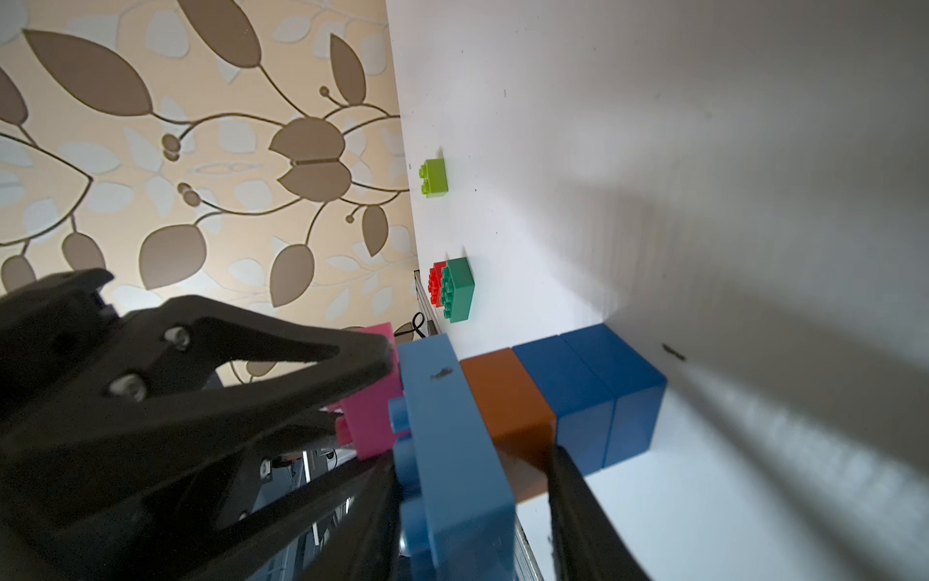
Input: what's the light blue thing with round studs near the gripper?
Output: a toy building brick
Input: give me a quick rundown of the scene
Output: A dark gripper is up close to a row of colorful toy building bricks on a white surface. A few more bricks sit farther back, including lime and green ones. Behind them is a beige backdrop with a brown and white leaf pattern.
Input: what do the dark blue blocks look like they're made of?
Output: plastic
Input: Robot, is the lime brick near (435, 178) under 37 cm from your finger tips? (yes/no)
Output: yes
